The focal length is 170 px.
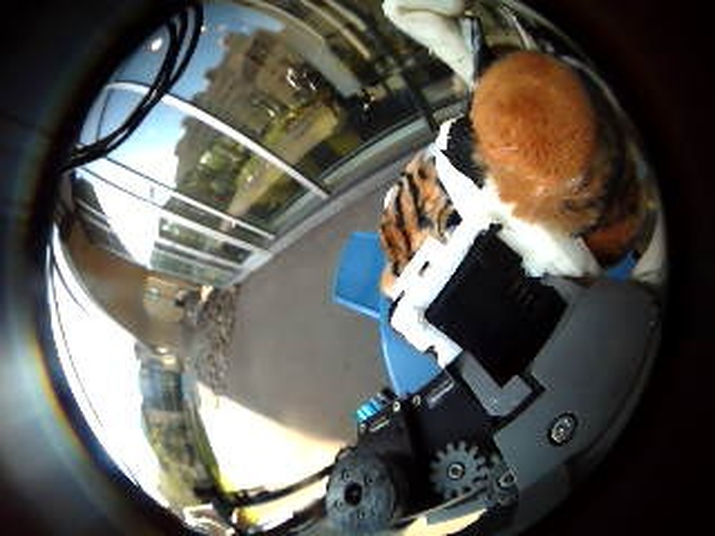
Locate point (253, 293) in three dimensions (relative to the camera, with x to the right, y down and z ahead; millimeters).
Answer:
(-1824, 541, 2719)

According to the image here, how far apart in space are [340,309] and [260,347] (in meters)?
1.67

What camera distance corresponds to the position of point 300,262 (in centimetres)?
208.4

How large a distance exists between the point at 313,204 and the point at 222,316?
3919 mm

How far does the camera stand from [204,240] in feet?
7.06

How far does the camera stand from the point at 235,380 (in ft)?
8.11

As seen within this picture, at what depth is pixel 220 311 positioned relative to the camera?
3.67m

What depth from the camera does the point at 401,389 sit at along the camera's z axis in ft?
1.26

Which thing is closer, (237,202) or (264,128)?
(264,128)

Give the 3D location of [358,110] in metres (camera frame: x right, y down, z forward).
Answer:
(0.021, -1.271, 1.099)

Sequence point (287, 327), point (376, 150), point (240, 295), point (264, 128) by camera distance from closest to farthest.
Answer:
point (264, 128) → point (376, 150) → point (287, 327) → point (240, 295)

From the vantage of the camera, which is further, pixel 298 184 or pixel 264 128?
pixel 298 184

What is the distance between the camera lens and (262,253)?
2.52 metres

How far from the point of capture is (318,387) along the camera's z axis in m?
1.39

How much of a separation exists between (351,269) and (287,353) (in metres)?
1.50

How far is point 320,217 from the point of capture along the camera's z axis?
6.504 feet

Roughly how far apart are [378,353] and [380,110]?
198.6 cm

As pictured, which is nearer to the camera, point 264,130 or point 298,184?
point 264,130

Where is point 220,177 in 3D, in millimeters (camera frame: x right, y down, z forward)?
(-1429, -904, 1347)

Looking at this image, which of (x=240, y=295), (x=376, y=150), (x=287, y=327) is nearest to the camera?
(x=376, y=150)

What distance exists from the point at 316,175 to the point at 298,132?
0.50 m

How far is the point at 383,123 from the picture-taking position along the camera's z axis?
123.4 cm

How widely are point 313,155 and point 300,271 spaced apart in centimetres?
131.3
